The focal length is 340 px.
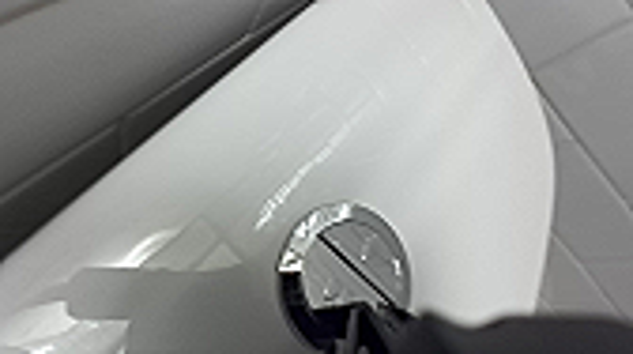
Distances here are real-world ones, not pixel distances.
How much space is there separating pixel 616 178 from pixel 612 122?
0.062 metres

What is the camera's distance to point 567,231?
38.8 centimetres

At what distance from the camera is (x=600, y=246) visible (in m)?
0.373

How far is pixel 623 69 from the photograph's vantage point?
0.265 m

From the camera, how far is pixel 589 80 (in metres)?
0.285

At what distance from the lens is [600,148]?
0.311 meters

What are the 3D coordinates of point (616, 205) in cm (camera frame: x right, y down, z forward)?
(30.5, 1.9, 33.4)

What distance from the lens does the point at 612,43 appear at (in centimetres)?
26.2

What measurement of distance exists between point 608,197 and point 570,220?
0.163 ft

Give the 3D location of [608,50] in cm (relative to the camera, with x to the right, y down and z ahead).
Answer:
(23.7, -10.8, 26.6)

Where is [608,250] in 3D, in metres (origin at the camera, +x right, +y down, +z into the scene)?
(0.330, 0.071, 0.371)

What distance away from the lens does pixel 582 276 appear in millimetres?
415

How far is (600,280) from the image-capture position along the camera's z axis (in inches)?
15.80

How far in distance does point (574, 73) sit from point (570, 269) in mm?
257

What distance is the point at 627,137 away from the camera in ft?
0.955
